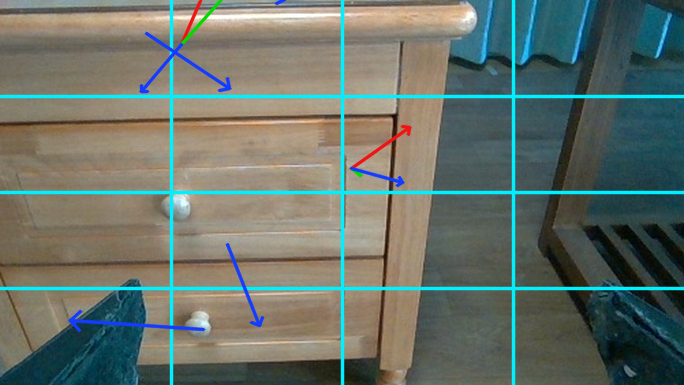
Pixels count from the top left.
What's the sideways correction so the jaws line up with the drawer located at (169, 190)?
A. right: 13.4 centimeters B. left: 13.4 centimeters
B
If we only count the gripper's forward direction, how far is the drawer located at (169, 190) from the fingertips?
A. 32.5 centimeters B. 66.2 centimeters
A
